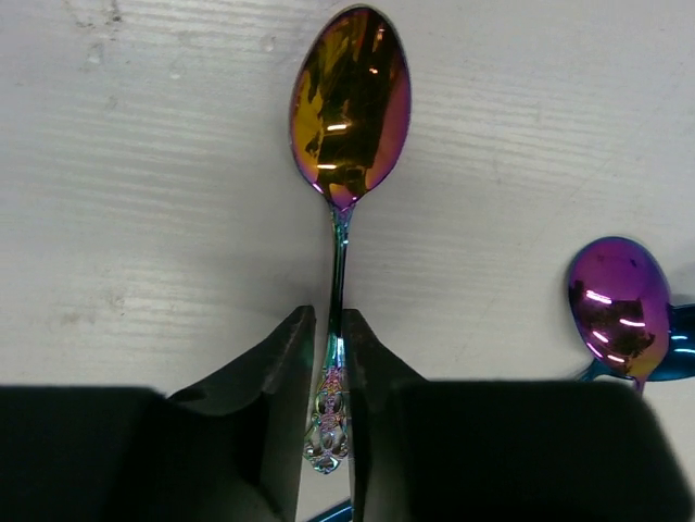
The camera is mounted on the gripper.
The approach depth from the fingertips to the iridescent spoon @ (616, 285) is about 1 centimetre.
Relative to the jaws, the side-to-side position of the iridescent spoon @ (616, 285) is 11 centimetres to the right.
